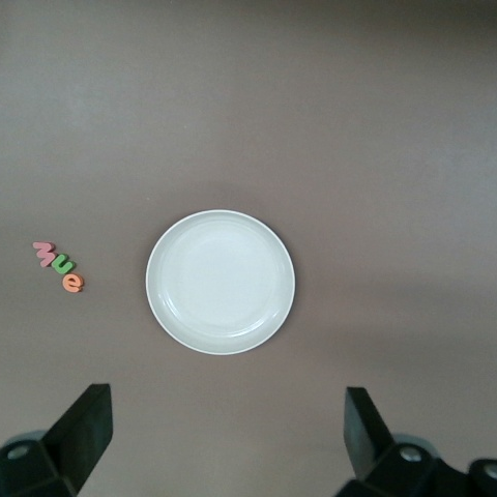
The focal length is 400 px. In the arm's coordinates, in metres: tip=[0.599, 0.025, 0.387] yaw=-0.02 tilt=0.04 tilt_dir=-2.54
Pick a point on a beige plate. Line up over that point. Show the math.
Beige plate: pixel (222, 282)
Where the gripper would land: (256, 254)
Offset right in the picture ≈ -0.048 m
Offset up in the picture ≈ -0.038 m
Picture right, in the arm's axes = (cos(yaw), sin(yaw)) = (cos(-0.02), sin(-0.02)) = (1.000, -0.020)
Picture up, in the arm's axes = (-sin(yaw), cos(yaw)) = (0.020, 1.000)
Move = offset right × picture right + offset up × picture up = -0.048 × (1.000, -0.020) + (-0.038) × (0.020, 1.000) = (-0.049, -0.037) m
Target = tip + move = (0.599, 0.025) + (-0.049, -0.037) = (0.550, -0.012) m
Length of the move = √((-0.049)² + (-0.037)²) = 0.061 m
Lined up before the move (within 0.02 m)? 0.061 ≥ 0.02, so no
